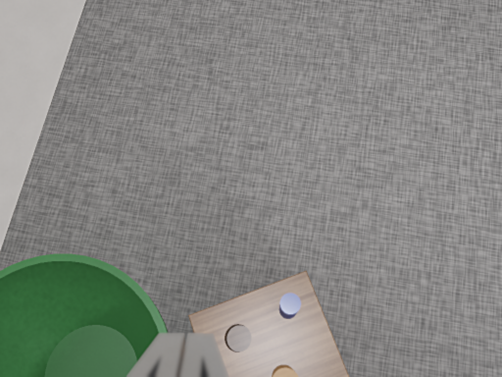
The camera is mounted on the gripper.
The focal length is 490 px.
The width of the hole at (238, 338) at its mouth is 1.4 cm.
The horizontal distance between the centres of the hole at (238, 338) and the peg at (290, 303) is 3.0 cm.
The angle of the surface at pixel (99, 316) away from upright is 39 degrees.
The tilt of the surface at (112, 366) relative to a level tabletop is 0 degrees.
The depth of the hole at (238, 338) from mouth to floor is 1.4 cm.
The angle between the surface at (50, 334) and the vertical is 38 degrees.
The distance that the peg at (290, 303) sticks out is 3.9 cm.
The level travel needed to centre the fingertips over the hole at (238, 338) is 0.5 cm.
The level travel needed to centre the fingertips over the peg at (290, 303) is 3.1 cm.
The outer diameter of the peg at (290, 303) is 0.9 cm.
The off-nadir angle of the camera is 18 degrees.
